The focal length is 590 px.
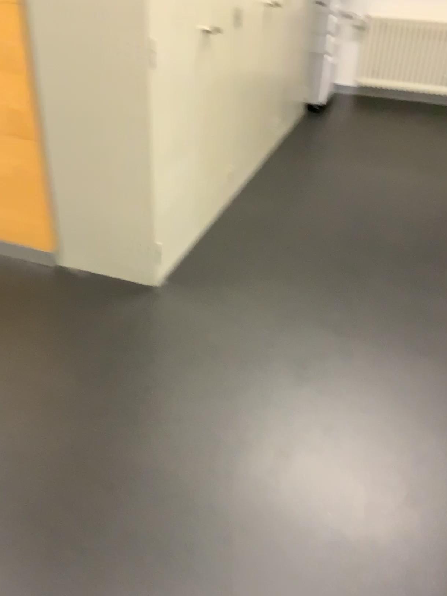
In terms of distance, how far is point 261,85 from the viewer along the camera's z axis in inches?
131

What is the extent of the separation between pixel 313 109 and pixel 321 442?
12.3 ft

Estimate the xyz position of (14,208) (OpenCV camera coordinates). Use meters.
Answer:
(-0.94, -0.40, 2.64)

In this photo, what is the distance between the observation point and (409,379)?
2.14 meters

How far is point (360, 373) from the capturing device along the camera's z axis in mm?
2157

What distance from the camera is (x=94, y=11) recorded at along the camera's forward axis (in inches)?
81.3

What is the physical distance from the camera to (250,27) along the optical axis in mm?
2903

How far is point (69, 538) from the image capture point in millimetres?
1527

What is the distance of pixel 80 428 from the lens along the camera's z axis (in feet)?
6.10

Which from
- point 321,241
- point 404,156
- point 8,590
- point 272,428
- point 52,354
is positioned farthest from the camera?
point 404,156

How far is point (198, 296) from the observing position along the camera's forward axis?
2541 millimetres

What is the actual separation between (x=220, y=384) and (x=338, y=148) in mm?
2758

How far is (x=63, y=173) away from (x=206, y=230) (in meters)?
0.83

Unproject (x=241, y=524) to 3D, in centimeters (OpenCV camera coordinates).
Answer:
(5, 61, 159)

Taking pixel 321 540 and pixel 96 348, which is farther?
pixel 96 348

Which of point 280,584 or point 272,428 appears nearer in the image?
point 280,584

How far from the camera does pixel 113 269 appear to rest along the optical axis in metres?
2.62

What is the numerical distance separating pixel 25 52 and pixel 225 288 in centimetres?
122

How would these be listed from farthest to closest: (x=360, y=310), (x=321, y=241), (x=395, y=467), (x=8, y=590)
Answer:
(x=321, y=241)
(x=360, y=310)
(x=395, y=467)
(x=8, y=590)

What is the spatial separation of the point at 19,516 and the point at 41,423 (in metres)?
0.35

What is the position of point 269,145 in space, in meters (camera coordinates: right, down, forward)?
(0.31, -1.01, 3.90)

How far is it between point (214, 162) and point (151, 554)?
6.07ft
